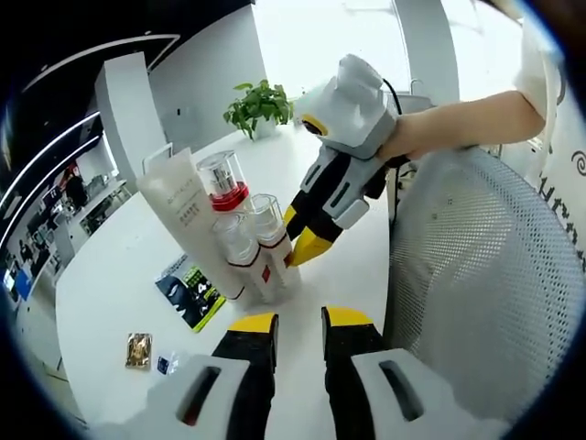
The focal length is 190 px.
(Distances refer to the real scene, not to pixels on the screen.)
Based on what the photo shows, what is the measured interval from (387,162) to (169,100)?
3.729m

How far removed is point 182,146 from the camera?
113.17 inches

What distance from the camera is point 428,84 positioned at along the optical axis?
1418mm

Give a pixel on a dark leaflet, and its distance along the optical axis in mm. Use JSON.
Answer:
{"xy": [190, 291], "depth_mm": 242}

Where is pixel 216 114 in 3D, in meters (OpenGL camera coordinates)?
(-1.218, 1.589, -2.428)

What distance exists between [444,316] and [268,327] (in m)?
0.177

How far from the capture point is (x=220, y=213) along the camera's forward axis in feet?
0.575

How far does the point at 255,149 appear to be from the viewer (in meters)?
0.802

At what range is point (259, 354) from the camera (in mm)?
62

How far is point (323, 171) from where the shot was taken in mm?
200

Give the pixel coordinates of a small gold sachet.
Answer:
(138, 349)

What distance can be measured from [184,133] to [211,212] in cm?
349.6

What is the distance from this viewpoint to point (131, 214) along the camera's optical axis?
559mm

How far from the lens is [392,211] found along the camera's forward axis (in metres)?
0.324

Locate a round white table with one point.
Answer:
(119,266)

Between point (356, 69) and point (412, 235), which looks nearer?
point (356, 69)

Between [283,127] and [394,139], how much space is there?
1.128 m

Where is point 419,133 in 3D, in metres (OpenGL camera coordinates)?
(0.116, 0.082, -0.143)

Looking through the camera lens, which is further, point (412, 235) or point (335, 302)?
point (412, 235)

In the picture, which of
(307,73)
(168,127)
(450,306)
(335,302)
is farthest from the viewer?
(168,127)
